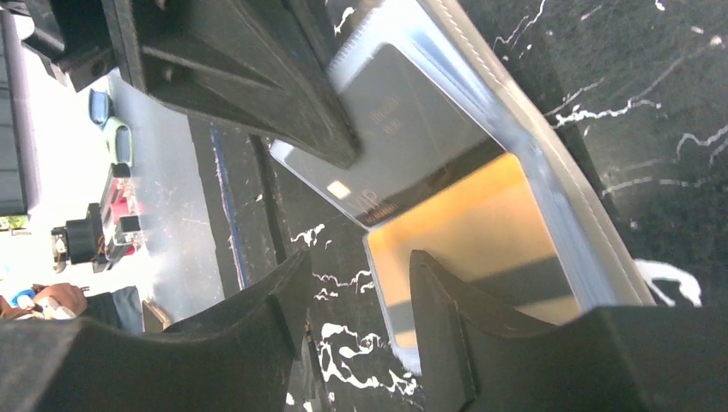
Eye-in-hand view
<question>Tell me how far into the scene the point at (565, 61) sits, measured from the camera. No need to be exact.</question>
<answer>Approx. 12 cm</answer>
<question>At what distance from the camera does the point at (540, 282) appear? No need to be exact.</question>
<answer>Approx. 11 cm</answer>
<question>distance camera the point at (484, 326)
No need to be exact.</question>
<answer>Approx. 7 cm</answer>
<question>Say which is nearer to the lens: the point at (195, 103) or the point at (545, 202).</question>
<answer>The point at (545, 202)</answer>
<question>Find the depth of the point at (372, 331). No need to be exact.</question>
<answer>Approx. 21 cm</answer>
